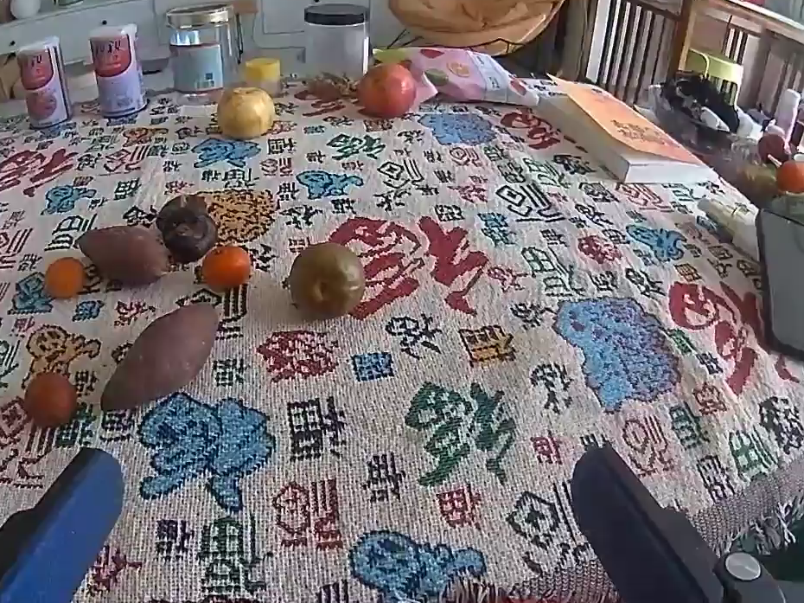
(1) If the gripper were lined up over the red apple @ (386, 92) but meant to reach the yellow apple @ (246, 107), which way should it shift in the image, left or right?
Solution: left
(2) Does nudging the yellow apple @ (246, 107) on its right side, as the camera sees it, move it closer or farther, relative to the red apple @ (386, 92)?
Solution: farther
(3) With y pointing up, when moving the mouse from the red apple @ (386, 92) to the dark brown fruit @ (328, 275), is the vertical offset negative or positive?
Solution: negative
